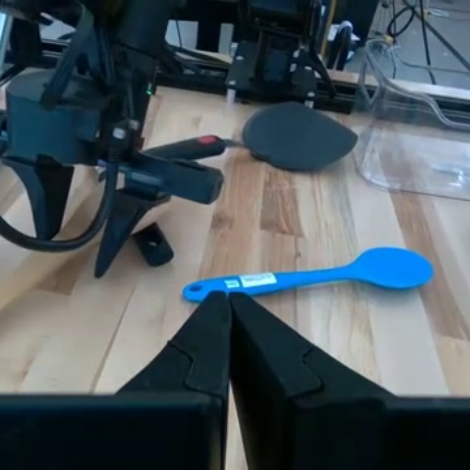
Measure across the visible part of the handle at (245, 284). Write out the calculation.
Physical size: about 13.0 cm
Edge pixels: (183, 291), (349, 275)
Size in the image = sqrt((349 - 183)^2 + (291 - 275)^2) = 167 px
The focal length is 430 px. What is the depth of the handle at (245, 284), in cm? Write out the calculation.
Distance = focal length * physical size / size in the image = 430 * 13.0 / 167 = 33.5 cm
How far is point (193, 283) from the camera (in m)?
0.313
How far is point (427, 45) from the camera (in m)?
3.859
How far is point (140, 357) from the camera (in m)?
0.272
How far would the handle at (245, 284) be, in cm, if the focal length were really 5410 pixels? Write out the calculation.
Distance = focal length * physical size / size in the image = 5410 * 13.0 / 167 = 421.1 cm
